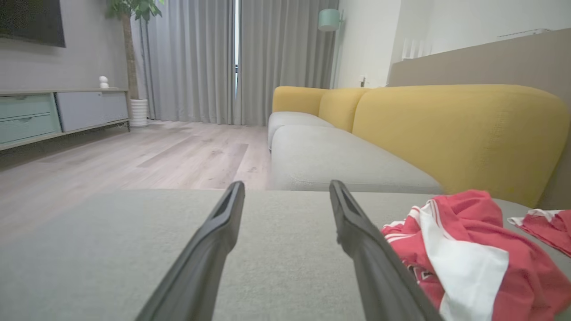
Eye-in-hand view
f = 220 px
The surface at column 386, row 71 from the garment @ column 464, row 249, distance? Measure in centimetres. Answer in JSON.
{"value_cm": 193.2}
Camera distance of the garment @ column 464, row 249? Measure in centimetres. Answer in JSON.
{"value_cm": 22.6}
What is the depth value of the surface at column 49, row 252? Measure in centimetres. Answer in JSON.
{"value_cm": 26.6}
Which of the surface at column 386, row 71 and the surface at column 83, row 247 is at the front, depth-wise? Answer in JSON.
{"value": "surface at column 83, row 247"}
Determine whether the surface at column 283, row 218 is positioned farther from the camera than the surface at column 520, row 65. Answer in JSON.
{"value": false}
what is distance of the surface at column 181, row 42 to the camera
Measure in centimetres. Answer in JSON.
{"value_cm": 321.5}
